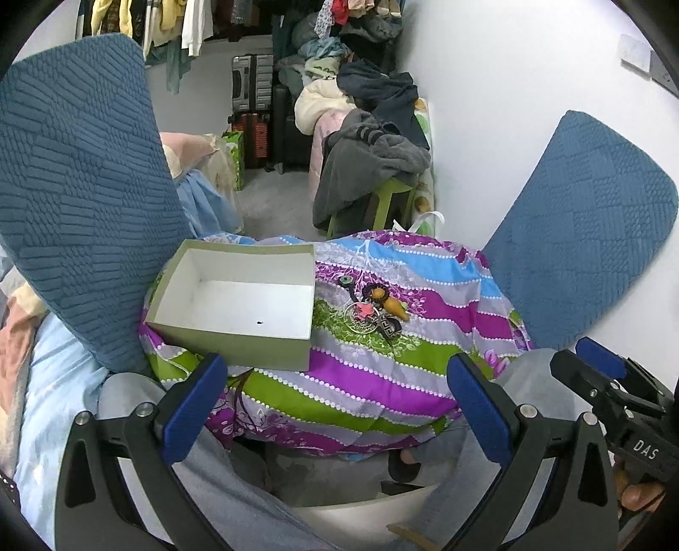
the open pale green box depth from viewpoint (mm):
469
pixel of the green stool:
<382, 199>
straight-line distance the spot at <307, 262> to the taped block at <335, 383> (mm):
not in this picture
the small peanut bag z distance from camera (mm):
not in frame
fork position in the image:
no fork in this image
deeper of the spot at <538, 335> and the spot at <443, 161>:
spot at <443, 161>
